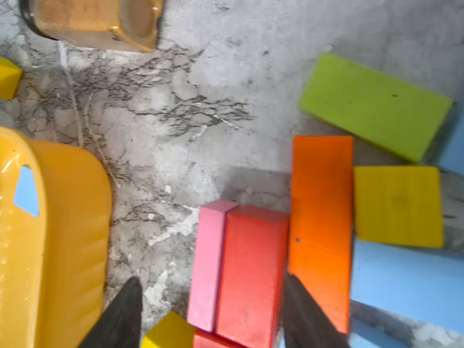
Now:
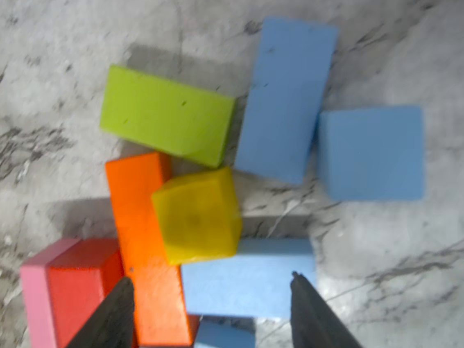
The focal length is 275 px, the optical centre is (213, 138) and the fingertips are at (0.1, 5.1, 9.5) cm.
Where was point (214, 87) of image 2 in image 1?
[425, 87]
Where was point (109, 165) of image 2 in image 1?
[297, 139]
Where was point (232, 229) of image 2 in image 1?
[440, 224]
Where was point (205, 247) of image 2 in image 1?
[408, 232]
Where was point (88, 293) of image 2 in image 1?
[263, 248]
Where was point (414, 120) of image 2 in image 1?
out of view
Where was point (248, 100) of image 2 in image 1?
out of view
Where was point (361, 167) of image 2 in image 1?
out of view
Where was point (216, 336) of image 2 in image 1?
[373, 336]
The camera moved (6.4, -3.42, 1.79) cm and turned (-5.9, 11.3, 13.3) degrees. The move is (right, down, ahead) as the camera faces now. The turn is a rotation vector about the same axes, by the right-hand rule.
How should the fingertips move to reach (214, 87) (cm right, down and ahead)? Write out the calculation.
In image 1: (425, 87)
Lens distortion: small
Without the rotation = (425, 87) rotated by (5.9, -11.3, -13.3) degrees = (336, 27)
Disparity in x = 336 − 214 = 122 px
Pixels from centre = 336 − 213 = 123 px
Depth = (focal length × move right − pixels from centre × move ahead) ÷ disparity = (275 × 6.4 − 123 × 1.79) ÷ 122 = (1760 − 220.17) ÷ 122 = 1539.83 ÷ 122 = 12.6 cm
Right of the camera = (x − centre x) × depth ÷ focal length = (214 − 213) × 12.6 ÷ 275 = 0.0 cm
Down from the camera = (y − centre y) × depth ÷ focal length = (87 − 138) × 12.6 ÷ 275 = -2.3 cm
Offset = (right, down, depth) − fingertips = (0.0, -2.3, 12.6) − (0.1, 5.1, 9.5) = (-0.1, -7.4, 3.1) cm
Is that point where the fingertips would close? no
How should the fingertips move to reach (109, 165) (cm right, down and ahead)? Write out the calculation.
In image 1: (297, 139)
Lens distortion: small
Without the rotation = (297, 139) rotated by (5.9, -11.3, -13.3) degrees = (236, 99)
Disparity in x = 236 − 109 = 127 px
Pixels from centre = 236 − 213 = 23 px
Depth = (focal length × move right − pixels from centre × move ahead) ÷ disparity = (275 × 6.4 − 23 × 1.79) ÷ 127 = (1760 − 41.17) ÷ 127 = 1718.83 ÷ 127 = 13.5 cm
Right of the camera = (x − centre x) × depth ÷ focal length = (109 − 213) × 13.5 ÷ 275 = -5.1 cm
Down from the camera = (y − centre y) × depth ÷ focal length = (165 − 138) × 13.5 ÷ 275 = 1.3 cm
Offset = (right, down, depth) − fingertips = (-5.1, 1.3, 13.5) − (0.1, 5.1, 9.5) = (-5.2, -3.8, 4.0) cm
Is that point where the fingertips would close? no
